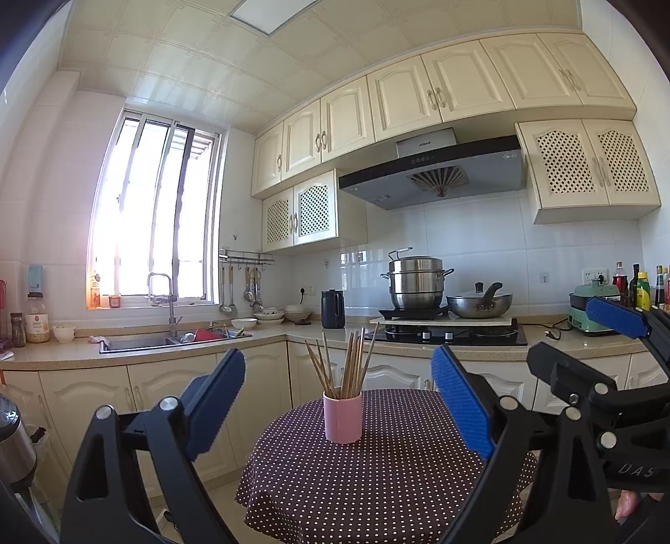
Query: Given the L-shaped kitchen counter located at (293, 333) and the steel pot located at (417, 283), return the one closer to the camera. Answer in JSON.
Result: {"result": "steel pot"}
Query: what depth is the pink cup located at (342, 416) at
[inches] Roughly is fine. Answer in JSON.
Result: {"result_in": 18}
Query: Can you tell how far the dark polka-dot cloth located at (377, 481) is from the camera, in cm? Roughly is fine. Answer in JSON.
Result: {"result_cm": 32}
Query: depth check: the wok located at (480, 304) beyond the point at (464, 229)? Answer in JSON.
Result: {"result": false}
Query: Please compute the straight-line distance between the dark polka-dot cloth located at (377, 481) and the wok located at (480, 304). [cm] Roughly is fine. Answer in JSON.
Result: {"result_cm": 80}
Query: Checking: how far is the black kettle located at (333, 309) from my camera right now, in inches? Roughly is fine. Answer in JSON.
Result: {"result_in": 59}
